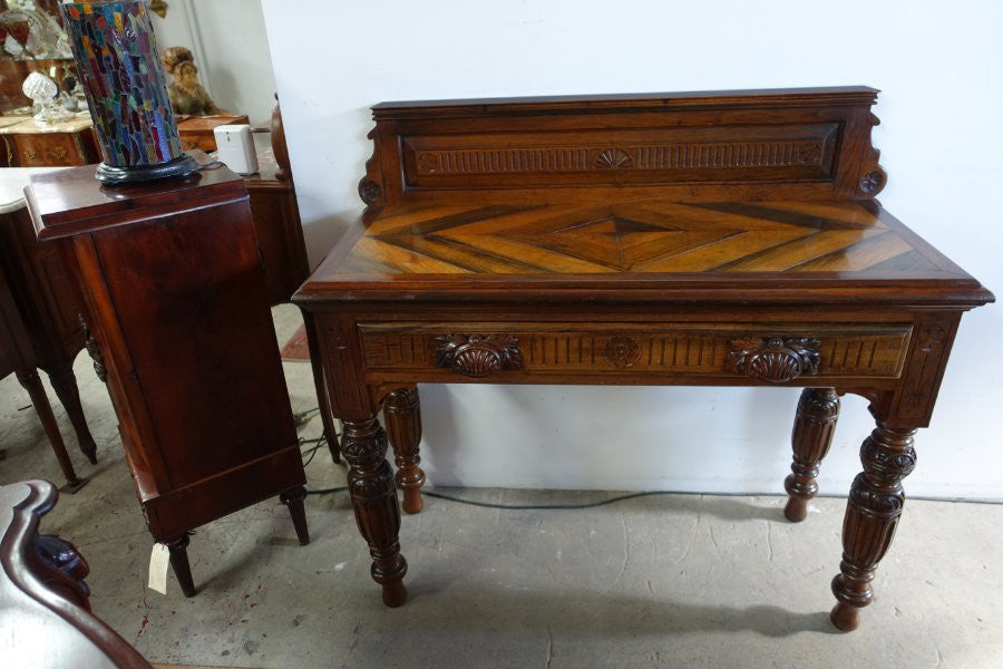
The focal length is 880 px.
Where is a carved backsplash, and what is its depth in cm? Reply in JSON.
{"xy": [630, 154], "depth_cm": 175.1}
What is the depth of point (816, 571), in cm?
194.1
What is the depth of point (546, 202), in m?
1.79
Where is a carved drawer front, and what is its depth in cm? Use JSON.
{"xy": [635, 349], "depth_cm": 147.4}
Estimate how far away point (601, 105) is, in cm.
171.1
